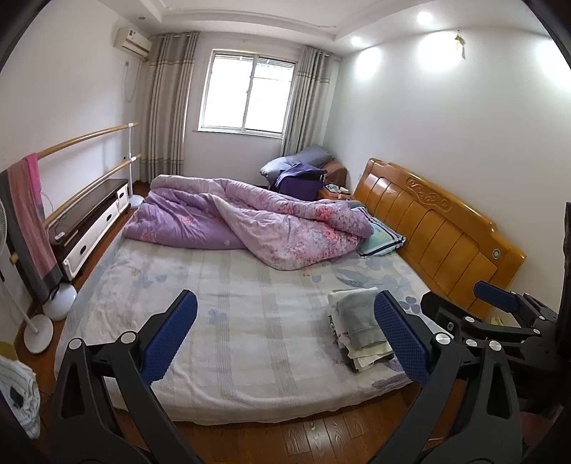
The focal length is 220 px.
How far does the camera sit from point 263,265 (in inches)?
45.74

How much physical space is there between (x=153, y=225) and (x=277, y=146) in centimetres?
281.3

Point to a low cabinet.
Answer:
(89,228)

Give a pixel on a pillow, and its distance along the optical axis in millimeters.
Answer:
(382, 239), 1460 millimeters

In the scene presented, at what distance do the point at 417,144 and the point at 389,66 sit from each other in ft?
3.90

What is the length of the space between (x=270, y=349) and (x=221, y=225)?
0.81 m

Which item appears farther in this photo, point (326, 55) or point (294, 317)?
point (326, 55)

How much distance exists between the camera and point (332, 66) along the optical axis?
2.98 m

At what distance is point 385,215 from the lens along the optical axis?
5.783ft

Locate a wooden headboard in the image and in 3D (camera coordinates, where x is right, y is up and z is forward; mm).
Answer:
(435, 228), at (1033, 5, 1260)

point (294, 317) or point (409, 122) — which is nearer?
point (294, 317)

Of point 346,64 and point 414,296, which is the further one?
point 346,64

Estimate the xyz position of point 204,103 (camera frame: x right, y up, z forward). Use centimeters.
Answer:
(-135.1, 207.3, 298.2)

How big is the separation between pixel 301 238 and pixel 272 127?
2.88 metres

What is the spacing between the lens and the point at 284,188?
2645 millimetres

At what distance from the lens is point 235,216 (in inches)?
50.37

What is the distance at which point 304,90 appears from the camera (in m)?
3.06

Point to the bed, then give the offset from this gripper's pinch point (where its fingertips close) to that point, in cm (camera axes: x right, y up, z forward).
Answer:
[250, 321], offset (-14.7, -33.7, 68.8)

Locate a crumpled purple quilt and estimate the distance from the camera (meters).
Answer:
(250, 221), 1.264 meters

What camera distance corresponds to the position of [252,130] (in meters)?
3.38

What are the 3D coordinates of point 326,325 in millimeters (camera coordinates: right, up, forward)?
(169, -409, 862)

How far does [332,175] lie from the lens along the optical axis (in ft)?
9.12
